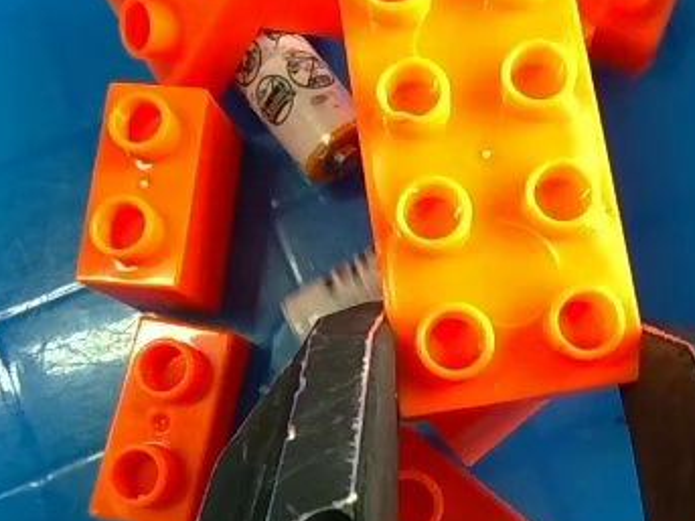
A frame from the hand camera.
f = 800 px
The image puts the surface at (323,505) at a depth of 2.5 inches.
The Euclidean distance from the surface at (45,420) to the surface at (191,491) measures 1.3 inches.
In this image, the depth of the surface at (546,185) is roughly 3.7 inches.
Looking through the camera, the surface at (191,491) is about 4.7 inches away.
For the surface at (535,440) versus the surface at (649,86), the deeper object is the surface at (649,86).
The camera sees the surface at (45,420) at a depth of 5.4 inches.
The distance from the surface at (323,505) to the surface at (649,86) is 3.8 inches.
